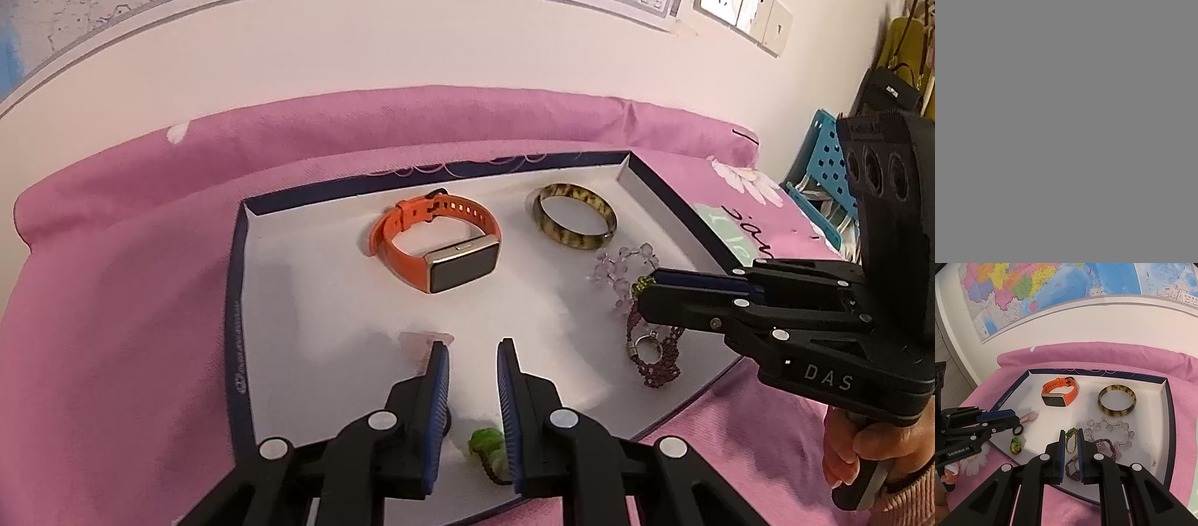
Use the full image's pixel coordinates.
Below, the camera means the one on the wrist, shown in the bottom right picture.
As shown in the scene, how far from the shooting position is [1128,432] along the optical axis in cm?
13.9

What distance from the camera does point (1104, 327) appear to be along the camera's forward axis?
241 millimetres

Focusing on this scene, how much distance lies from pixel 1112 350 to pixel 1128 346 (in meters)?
0.04

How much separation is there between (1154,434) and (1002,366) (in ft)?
1.98

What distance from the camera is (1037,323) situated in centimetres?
32.1

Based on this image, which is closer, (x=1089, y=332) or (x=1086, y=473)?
(x=1086, y=473)

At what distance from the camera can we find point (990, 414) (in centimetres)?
15.1

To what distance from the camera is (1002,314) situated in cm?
35.1

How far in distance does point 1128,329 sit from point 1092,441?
0.23 meters

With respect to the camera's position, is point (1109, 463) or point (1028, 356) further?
point (1028, 356)

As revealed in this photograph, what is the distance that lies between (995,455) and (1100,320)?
1.122 feet

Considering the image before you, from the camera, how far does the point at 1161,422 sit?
131 millimetres

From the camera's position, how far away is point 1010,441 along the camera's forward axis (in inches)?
7.24

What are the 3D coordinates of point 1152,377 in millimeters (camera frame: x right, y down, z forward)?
(136, -30, 162)

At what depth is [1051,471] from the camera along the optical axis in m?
0.07

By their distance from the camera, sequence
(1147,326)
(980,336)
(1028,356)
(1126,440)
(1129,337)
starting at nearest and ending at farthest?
(1126,440) → (1147,326) → (1129,337) → (1028,356) → (980,336)

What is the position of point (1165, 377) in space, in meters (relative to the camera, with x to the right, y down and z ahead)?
(0.155, -0.030, 0.148)
